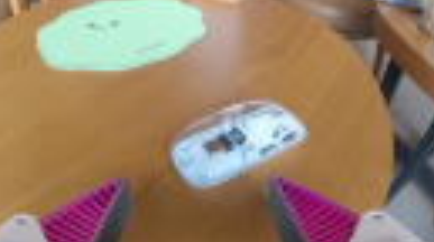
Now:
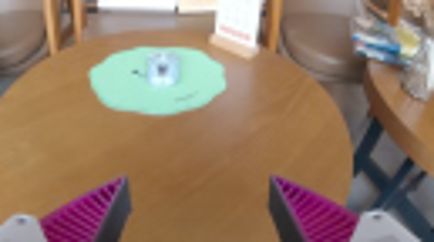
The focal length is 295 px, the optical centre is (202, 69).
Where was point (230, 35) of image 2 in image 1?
out of view
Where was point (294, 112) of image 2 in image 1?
[299, 56]
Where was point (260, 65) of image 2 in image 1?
[249, 7]
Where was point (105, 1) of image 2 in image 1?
out of view
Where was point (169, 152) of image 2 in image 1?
[126, 118]
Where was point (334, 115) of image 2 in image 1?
[352, 58]
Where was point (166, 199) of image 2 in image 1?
hidden
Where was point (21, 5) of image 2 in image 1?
out of view
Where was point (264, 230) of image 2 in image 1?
[275, 228]
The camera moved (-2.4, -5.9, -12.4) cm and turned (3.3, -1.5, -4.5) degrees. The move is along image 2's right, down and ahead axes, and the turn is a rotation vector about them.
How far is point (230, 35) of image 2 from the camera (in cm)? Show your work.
Match in image 1: out of view, so can't triangulate
Depth ≈ 64.9 cm
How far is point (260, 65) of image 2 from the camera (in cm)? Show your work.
Match in image 1: (249, 7)
Lens distortion: small
Without the rotation = (249, 7) rotated by (-3.3, 1.5, 4.5) degrees = (260, 28)
Shift in y = 28 - 65 = -37 px
Pixels from centre = 28 - 69 = -41 px
Depth = (focal length · move down - pixels from centre · move ahead) / shift = (295 · (-5.9) - (-41) · (-12.4)) / (-37) = (-1740.5 - 508.4) / (-37) = -2248.9 / (-37) = 60.8 cm
